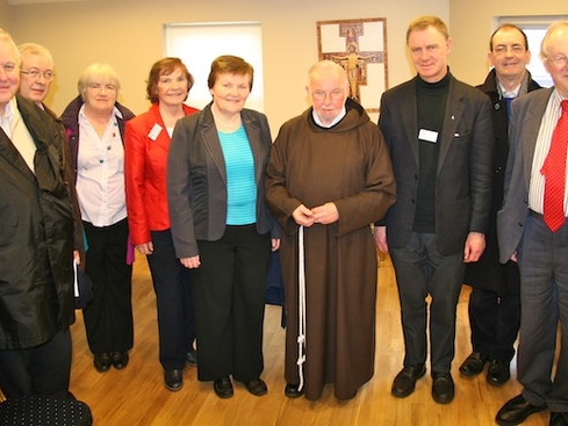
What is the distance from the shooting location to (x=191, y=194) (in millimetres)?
2661

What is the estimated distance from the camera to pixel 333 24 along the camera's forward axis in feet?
17.4

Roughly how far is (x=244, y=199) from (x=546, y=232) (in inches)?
50.5

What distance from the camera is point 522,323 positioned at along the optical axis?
2.51 meters

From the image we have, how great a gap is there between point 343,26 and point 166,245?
3227 mm

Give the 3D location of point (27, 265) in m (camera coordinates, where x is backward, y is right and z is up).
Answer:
(-2.03, -0.90, -0.18)

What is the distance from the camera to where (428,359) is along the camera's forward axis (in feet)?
10.7

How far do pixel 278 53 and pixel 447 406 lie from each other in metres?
3.73

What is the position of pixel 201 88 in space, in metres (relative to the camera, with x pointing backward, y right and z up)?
(-5.79, -0.82, 1.24)

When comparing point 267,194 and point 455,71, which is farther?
point 455,71

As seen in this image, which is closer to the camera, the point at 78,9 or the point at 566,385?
the point at 566,385

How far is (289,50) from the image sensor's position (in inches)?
214

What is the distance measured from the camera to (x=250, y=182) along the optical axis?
2.66m

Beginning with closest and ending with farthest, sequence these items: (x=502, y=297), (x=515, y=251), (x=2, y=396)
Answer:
(x=2, y=396) → (x=515, y=251) → (x=502, y=297)

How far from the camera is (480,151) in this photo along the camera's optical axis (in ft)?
8.31

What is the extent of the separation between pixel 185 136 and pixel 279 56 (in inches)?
122

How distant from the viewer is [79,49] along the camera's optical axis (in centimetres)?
574

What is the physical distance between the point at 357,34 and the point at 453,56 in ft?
2.93

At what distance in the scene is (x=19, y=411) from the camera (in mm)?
1934

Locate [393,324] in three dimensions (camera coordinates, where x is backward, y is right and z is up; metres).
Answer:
(-3.77, 0.71, -0.72)

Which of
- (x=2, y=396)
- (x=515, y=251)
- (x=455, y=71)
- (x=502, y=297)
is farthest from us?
(x=455, y=71)

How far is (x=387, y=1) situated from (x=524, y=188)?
3.38 metres
